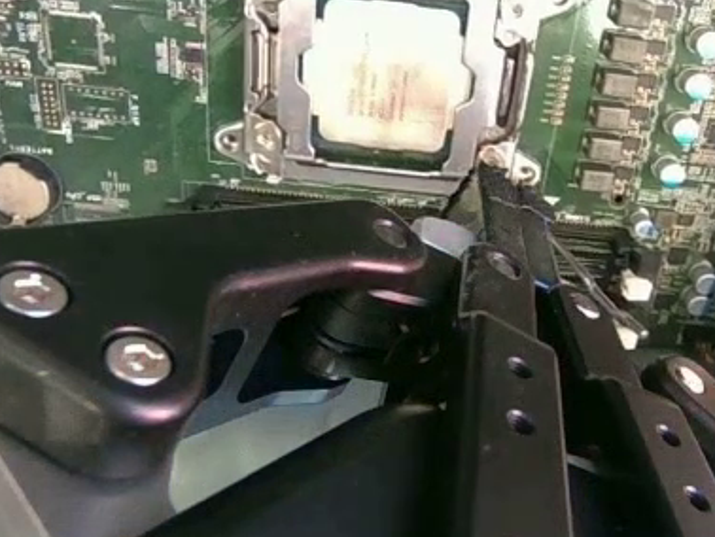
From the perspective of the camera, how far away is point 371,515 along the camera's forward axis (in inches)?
2.80

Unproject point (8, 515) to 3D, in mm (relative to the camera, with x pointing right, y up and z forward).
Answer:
(-30, -22, 70)

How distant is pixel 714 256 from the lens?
0.25 meters

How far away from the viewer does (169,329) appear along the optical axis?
0.08m

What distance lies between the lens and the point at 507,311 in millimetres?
107

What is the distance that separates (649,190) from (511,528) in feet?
0.64

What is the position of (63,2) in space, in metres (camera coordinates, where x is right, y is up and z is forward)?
(-0.084, 0.076, 0.223)

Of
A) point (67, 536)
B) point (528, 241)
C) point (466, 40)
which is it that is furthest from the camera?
point (466, 40)

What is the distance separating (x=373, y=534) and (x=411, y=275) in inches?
1.77

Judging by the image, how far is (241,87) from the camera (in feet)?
0.76

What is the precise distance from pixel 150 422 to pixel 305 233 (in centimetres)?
3.9

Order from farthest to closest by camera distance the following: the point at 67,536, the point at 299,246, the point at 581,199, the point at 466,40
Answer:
the point at 581,199 > the point at 466,40 > the point at 299,246 > the point at 67,536

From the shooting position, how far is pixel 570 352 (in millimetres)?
108

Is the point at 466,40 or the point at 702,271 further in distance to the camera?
the point at 702,271

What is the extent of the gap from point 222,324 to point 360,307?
0.02 meters

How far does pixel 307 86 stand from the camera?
0.22 meters

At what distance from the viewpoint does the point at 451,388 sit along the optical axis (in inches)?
3.52

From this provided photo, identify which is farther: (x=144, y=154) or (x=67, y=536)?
(x=144, y=154)

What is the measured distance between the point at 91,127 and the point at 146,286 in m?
0.18

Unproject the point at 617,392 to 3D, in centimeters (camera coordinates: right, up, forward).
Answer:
(3.4, -1.6, 9.6)

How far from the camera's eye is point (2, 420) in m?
0.07

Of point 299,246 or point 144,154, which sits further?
point 144,154
